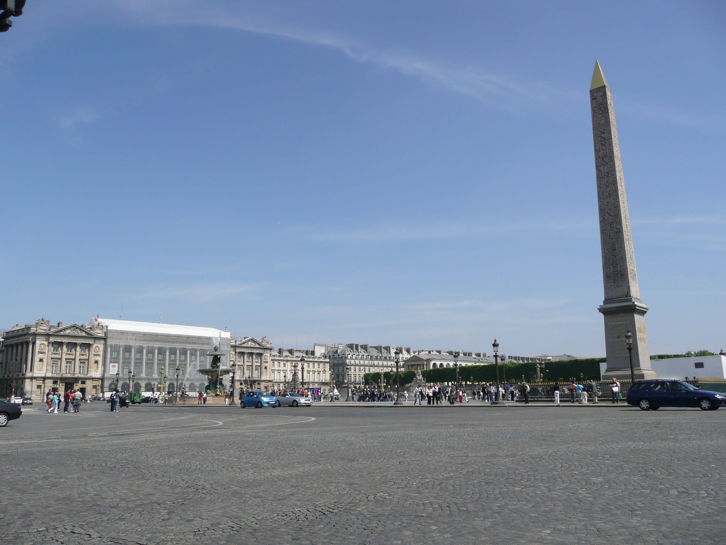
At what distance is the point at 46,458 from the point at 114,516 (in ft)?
20.9

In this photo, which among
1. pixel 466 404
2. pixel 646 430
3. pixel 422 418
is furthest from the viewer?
pixel 466 404

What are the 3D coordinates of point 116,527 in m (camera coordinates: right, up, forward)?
(-2.26, -2.33, 5.51)

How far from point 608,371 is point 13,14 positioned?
34.9 meters

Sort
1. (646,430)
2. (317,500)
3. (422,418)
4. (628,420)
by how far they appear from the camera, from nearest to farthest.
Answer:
(317,500)
(646,430)
(628,420)
(422,418)

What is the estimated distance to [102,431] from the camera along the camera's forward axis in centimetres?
1953

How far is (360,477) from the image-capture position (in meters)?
8.18

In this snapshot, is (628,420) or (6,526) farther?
(628,420)

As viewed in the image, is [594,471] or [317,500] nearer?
[317,500]

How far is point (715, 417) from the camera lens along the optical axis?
61.7ft

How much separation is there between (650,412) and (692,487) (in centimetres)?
1835

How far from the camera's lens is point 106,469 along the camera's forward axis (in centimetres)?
944

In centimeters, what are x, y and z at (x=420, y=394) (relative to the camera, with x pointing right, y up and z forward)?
(476, -1003, 4959)

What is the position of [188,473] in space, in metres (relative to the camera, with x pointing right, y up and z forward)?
(-2.55, -2.94, 8.84)

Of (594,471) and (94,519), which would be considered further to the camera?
(594,471)

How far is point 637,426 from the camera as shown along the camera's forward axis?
1595 cm

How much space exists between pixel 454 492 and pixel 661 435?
8241 millimetres

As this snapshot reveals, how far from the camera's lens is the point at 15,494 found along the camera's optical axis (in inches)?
283

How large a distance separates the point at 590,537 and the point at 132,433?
51.6ft

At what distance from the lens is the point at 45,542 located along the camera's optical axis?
4.99 m

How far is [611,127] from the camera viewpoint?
34.2 metres

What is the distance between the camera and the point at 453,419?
2225cm

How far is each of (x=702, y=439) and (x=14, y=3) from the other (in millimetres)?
13038
